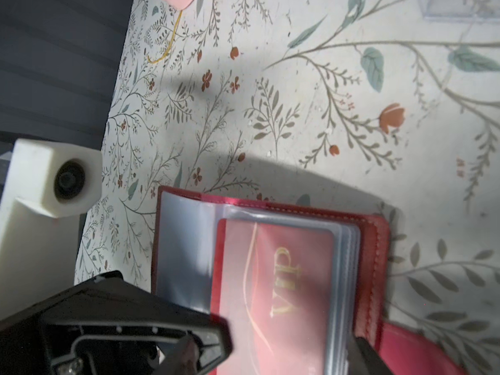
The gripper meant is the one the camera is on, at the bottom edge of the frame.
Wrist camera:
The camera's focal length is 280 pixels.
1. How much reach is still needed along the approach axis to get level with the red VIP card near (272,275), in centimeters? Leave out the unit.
3.4
